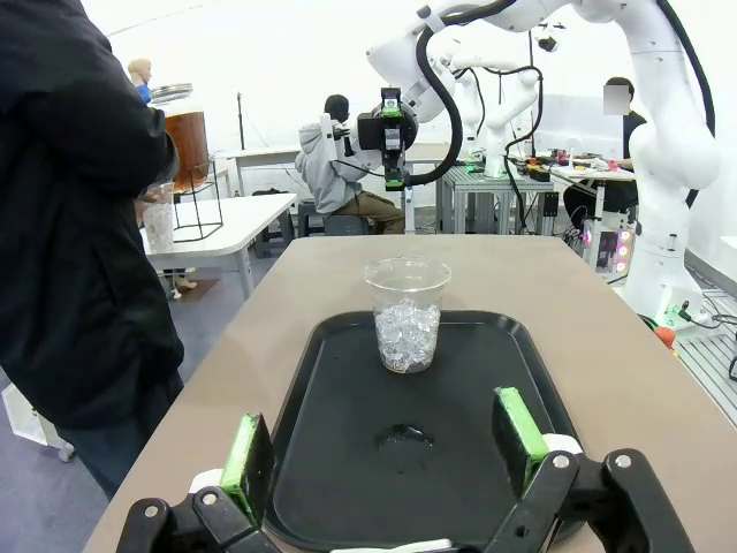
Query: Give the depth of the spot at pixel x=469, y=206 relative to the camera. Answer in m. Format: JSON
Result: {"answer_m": 2.371}
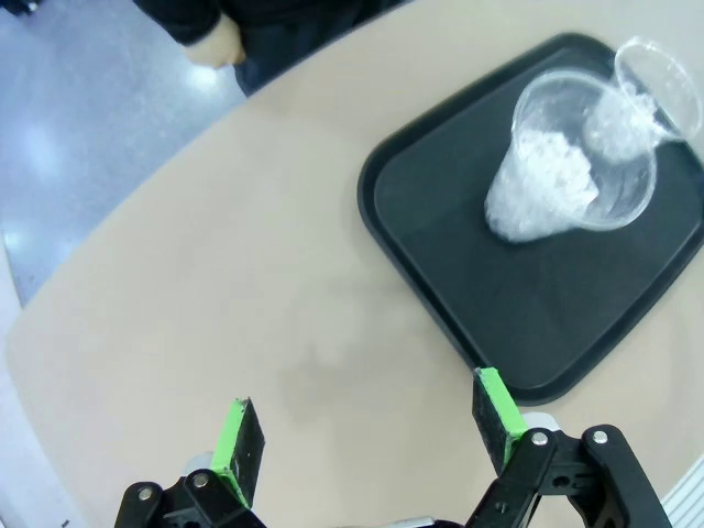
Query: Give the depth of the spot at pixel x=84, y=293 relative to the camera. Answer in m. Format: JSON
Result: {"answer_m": 0.367}
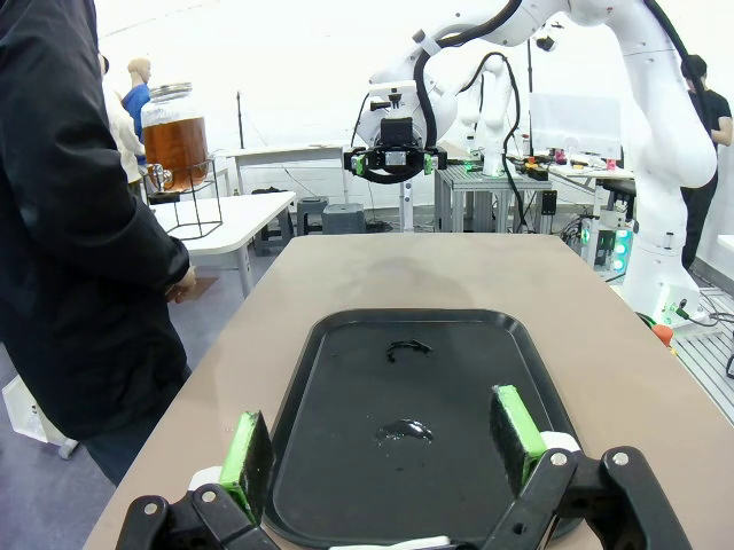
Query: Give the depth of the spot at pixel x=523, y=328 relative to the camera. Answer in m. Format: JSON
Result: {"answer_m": 0.481}
